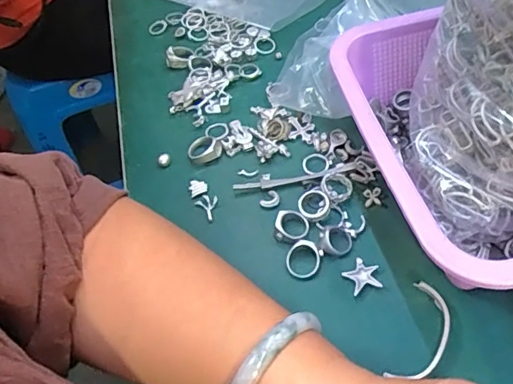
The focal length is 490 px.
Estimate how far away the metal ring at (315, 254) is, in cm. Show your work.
Endpoints: (303, 239), (303, 280)
Real size ~ 2.8 cm
Size in the image = 280 - 239 = 41 px
Depth = focal length * real size / size in the image = 490 * 2.8 / 41 = 33.5 cm
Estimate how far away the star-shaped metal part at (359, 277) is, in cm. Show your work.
Endpoints: (343, 277), (378, 265)
Real size ~ 2.5 cm
Size in the image = sqrt((378 - 343)**2 + (277 - 265)**2) = 37 px
Depth = focal length * real size / size in the image = 490 * 2.5 / 37 = 33.1 cm
